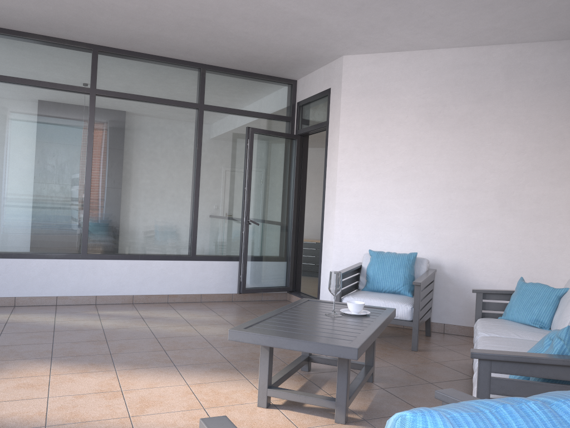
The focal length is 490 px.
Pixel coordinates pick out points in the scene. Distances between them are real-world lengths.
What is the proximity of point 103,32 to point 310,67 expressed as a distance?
234cm

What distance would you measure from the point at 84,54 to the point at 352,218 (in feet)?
11.4

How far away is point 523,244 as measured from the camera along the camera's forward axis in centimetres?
475

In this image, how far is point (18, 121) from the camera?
5.24 metres

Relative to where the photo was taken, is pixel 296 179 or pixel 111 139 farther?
pixel 296 179

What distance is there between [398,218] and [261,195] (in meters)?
1.77

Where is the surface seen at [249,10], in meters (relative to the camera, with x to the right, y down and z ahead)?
(-0.32, -1.80, 4.38)

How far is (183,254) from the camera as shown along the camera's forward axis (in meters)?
5.98

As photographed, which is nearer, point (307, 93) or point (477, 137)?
point (477, 137)

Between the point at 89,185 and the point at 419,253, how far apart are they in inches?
144

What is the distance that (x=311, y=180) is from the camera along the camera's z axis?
1063 cm

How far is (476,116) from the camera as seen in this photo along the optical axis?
494 cm

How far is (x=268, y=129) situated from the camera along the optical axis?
6.40 metres

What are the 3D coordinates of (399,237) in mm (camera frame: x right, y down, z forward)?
(1201, 248, 5181)

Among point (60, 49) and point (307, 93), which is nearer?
point (60, 49)

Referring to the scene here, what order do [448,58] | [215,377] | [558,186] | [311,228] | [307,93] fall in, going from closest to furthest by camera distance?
[215,377] → [558,186] → [448,58] → [307,93] → [311,228]

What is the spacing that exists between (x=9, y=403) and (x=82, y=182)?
323 cm

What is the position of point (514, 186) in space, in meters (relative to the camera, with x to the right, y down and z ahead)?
(2.23, -0.26, 4.80)

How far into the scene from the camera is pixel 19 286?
17.1 feet

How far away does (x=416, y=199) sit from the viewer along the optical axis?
202 inches

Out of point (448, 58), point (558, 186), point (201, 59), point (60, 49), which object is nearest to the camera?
point (558, 186)

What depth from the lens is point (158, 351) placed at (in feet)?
12.5

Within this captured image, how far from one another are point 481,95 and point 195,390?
3.87 m
